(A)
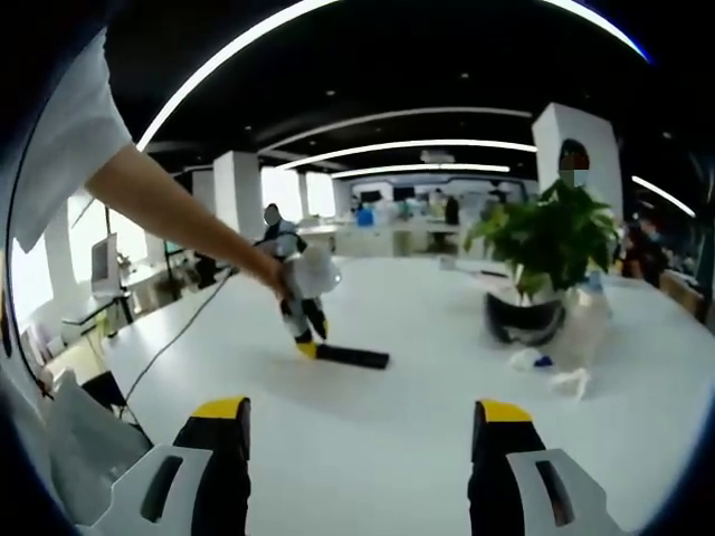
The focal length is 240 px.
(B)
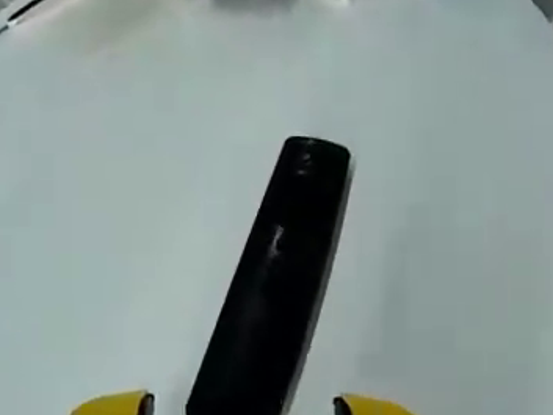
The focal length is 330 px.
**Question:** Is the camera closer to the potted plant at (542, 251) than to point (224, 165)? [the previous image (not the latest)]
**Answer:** Yes.

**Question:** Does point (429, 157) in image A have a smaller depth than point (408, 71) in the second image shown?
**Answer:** No.

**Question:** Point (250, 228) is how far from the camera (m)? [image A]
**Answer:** About 3.53 metres.

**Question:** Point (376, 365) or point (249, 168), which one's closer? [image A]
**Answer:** Point (376, 365).

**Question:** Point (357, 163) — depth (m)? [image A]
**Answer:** About 4.58 metres.

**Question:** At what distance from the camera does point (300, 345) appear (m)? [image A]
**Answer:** About 0.40 metres.

